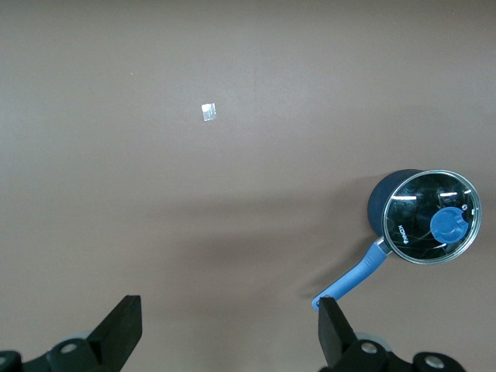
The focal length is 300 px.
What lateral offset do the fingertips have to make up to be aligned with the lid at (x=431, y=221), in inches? From here, 11.9 inches to the right.
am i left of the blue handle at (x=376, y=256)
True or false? true
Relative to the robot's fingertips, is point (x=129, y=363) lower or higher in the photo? In the photo, point (x=129, y=363) appears lower than the robot's fingertips.
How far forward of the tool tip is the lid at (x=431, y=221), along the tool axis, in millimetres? About 318 millimetres along the axis.
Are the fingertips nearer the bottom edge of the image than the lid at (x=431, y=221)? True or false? True.
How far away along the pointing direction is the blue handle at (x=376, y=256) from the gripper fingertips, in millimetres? Around 367 millimetres forward.
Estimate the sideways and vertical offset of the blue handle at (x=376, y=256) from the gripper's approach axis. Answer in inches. It's 9.3 inches to the right and 3.5 inches down.
